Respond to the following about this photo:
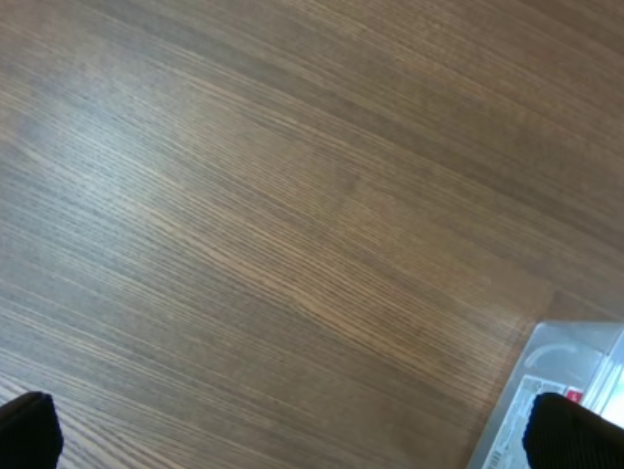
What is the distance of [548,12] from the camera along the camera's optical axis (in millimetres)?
377

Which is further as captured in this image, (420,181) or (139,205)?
(420,181)

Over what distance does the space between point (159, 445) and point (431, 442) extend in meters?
0.180

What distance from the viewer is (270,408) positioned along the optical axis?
322 mm

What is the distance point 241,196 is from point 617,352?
0.235 meters

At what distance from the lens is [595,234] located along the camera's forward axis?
14.39 inches

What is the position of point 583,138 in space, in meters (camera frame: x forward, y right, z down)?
(0.371, 0.201, -0.071)

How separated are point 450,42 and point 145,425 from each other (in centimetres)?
33.8

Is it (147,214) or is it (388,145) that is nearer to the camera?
(147,214)

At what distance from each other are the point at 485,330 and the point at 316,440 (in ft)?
0.455

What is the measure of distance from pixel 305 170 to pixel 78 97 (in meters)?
0.158

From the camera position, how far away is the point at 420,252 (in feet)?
1.135

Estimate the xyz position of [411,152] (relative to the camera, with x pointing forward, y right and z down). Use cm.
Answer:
(35.2, 6.9, -5.8)

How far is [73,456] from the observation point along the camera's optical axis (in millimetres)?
303

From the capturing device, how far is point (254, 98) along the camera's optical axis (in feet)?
1.115

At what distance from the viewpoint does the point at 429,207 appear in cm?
35.0

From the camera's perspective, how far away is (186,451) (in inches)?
12.31

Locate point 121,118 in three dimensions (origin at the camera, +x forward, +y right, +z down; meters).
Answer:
(0.326, -0.127, -0.077)

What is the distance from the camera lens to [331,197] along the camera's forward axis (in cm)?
34.1

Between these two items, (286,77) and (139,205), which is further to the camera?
(286,77)

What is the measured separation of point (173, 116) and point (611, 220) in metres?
0.323
